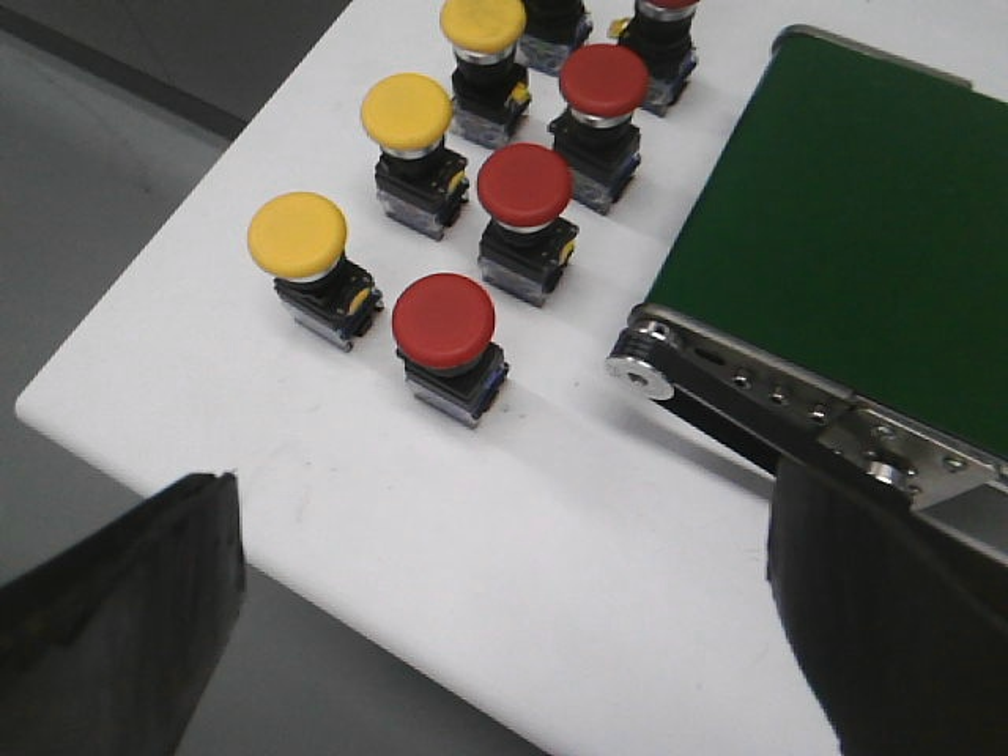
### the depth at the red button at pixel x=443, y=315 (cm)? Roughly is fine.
28 cm

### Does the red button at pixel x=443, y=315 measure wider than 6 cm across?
nope

